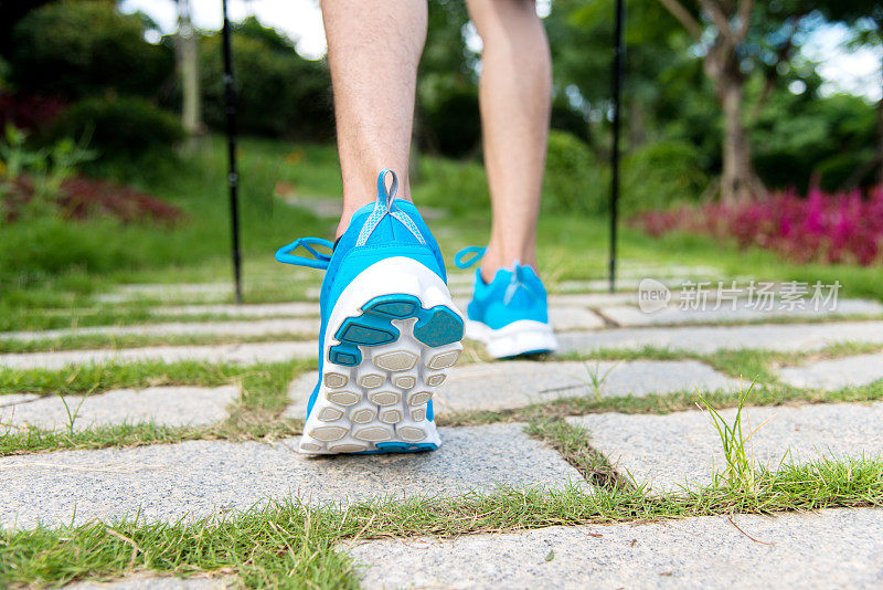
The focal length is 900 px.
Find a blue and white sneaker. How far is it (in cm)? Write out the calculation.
Position in the image: (380, 332)
Opposite edges: (371, 451), (389, 170)
Span in the image = √((389 − 371)² + (451 − 170)²) = 282 px
Actual span ≈ 18.5 cm
Distance = focal length × actual span / span in the image = 900 × 18.5 / 282 = 59.0 cm
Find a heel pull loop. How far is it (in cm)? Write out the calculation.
Position in the image: (387, 209)
Opposite edges: (364, 244), (387, 168)
Span in the image = √((387 − 364)² + (244 − 168)²) = 79 px
Actual span ≈ 5.5 cm
Distance = focal length × actual span / span in the image = 900 × 5.5 / 79 = 62.7 cm
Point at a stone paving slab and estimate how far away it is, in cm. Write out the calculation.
Position in the image: (546, 383)
Opposite edges: (288, 393), (735, 380)
Span in the image = √((735 − 288)² + (393 − 380)²) = 447 px
Actual span ≈ 41.3 cm
Distance = focal length × actual span / span in the image = 900 × 41.3 / 447 = 83.2 cm
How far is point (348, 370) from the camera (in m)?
0.577
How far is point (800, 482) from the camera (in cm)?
56.8
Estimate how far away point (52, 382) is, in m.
0.781
